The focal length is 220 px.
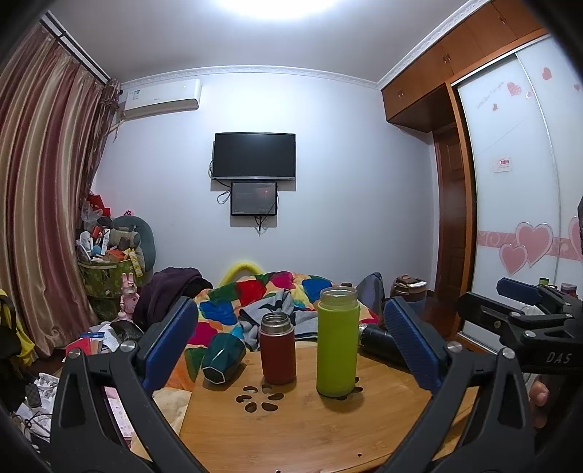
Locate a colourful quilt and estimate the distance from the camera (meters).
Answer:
[255,295], 0.976 meters

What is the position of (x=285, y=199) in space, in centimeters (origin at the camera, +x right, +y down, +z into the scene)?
(-6.3, -33.4, 203.2)

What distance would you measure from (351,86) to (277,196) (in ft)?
5.208

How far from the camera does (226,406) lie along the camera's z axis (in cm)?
26.4

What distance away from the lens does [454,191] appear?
2005mm

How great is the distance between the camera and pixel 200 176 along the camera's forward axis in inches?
74.20

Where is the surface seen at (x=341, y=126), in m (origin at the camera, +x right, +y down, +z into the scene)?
(0.508, -1.127, 2.084)

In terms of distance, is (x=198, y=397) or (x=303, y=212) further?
(x=303, y=212)

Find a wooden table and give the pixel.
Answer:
(299, 429)

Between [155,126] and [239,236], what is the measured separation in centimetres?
145.9

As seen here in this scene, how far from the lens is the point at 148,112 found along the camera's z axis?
170.2 cm

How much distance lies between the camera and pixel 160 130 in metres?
1.778

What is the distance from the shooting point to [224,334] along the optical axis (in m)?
0.392

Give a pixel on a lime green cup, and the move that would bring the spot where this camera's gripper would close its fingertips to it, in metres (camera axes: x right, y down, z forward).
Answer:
(337, 342), offset (0.064, 0.115, 0.154)

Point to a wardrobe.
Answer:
[517, 182]

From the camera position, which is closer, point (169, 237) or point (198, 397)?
point (198, 397)

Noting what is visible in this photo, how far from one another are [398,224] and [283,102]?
1.766 metres

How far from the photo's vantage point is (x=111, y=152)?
167.6 centimetres

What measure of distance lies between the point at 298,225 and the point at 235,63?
6.041ft

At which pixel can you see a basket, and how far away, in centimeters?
(109, 269), 130.5 centimeters

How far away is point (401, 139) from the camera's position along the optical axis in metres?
2.228

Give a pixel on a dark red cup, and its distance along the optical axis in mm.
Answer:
[277, 349], 325 mm
